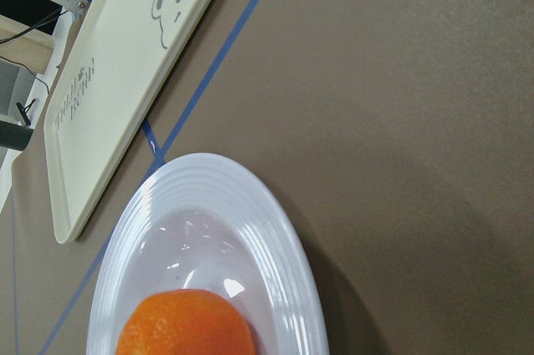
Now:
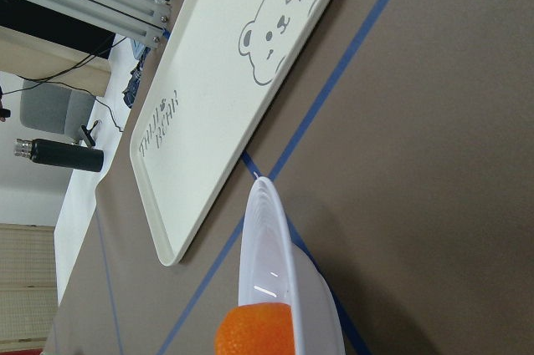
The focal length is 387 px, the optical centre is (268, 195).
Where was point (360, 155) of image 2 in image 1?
[244, 120]
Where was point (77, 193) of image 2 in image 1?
[8, 175]
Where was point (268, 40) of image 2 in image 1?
[177, 2]
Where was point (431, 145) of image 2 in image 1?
[306, 107]
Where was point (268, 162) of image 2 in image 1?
[164, 130]
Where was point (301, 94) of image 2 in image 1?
[200, 58]
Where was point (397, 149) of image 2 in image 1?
[276, 113]
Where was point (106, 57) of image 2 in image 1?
[50, 32]
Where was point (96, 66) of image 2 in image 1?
[37, 40]
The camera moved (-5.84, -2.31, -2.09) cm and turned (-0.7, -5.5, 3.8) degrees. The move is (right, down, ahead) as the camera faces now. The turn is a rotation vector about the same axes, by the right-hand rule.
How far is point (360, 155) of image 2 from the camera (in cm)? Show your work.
In image 1: (244, 120)
Lens distortion: small
Without the rotation = (244, 120) rotated by (0.7, 5.5, -3.8) degrees = (276, 116)
Parallax in x = 276 − 360 = -84 px
Pixels from centre = 276 − 268 = 8 px
Depth = (focal length × move right − pixels from centre × move ahead) ÷ parallax = (387 × (-5.84) − 8 × (-2.09)) ÷ (-84) = (-2260.08 − (-16.72)) ÷ (-84) = -2243.36 ÷ (-84) = 26.7 cm
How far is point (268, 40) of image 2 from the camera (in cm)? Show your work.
In image 1: (177, 2)
Lens distortion: small
Without the rotation = (177, 2) rotated by (0.7, 5.5, -3.8) degrees = (203, 5)
Parallax in x = 203 − 268 = -65 px
Pixels from centre = 203 − 268 = -65 px
Depth = (focal length × move right − pixels from centre × move ahead) ÷ parallax = (387 × (-5.84) − (-65) × (-2.09)) ÷ (-65) = (-2260.08 − 135.85) ÷ (-65) = -2395.93 ÷ (-65) = 36.9 cm
